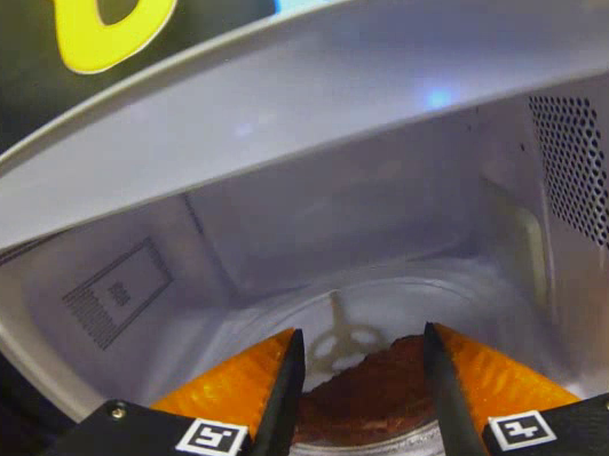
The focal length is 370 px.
Question: What's the camera depth reading for point (392, 250)? Round it. Don't use digits.
Answer: Thirteen inches.

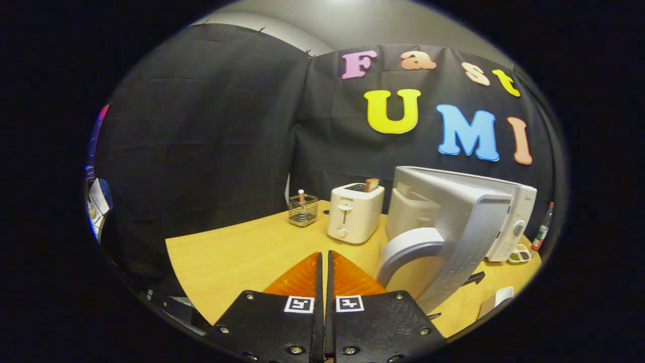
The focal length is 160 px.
Question: What's the camera depth reading for point (326, 240)? Round it. Don't use digits.
Answer: Seventeen inches.

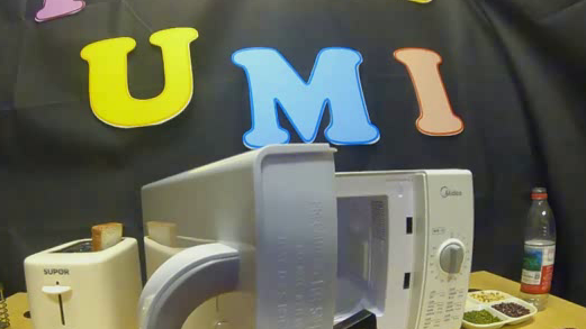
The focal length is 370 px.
Question: What's the camera depth reading for point (379, 166)? Round it. Don't use digits.
Answer: Thirty-six inches.

